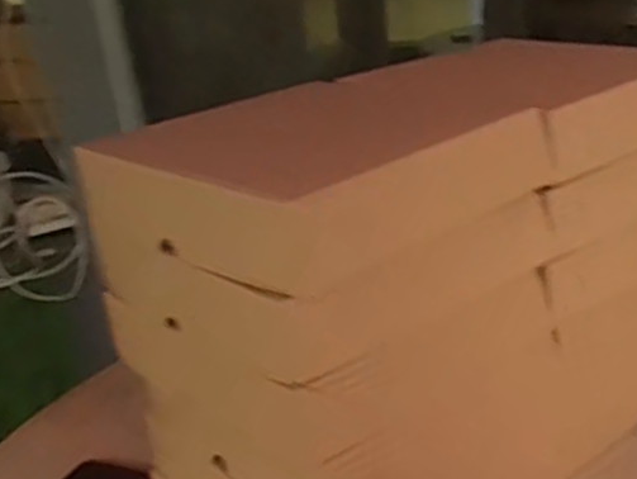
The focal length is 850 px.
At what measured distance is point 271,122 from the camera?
0.656 meters

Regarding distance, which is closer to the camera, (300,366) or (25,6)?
(300,366)

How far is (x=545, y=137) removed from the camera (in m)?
0.578

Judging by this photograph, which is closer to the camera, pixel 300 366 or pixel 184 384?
pixel 300 366

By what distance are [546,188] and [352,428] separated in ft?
0.695

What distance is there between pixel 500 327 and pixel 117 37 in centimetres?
165.3

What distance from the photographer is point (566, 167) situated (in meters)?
0.591

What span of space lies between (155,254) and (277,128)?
0.515ft

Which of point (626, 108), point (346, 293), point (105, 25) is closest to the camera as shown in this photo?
point (346, 293)

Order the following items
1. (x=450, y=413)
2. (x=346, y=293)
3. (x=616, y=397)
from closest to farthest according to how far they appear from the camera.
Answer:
1. (x=346, y=293)
2. (x=450, y=413)
3. (x=616, y=397)

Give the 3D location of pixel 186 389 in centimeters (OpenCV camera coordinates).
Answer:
(-9.0, 10.3, 58.7)

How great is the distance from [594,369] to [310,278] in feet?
1.026

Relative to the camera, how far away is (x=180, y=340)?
0.568 m

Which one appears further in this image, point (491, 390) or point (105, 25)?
point (105, 25)

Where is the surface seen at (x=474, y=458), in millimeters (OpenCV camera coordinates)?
(111, 155, 590)

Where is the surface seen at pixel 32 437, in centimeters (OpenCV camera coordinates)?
(-28.0, 19.6, 85.2)

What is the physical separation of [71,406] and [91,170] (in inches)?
16.40

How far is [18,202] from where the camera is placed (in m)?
2.225

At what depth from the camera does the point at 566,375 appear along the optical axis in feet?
2.100

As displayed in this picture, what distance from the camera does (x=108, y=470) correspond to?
0.765 m

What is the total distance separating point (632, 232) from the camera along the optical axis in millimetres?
648

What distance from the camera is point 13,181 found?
7.365ft

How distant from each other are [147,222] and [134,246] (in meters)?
0.025
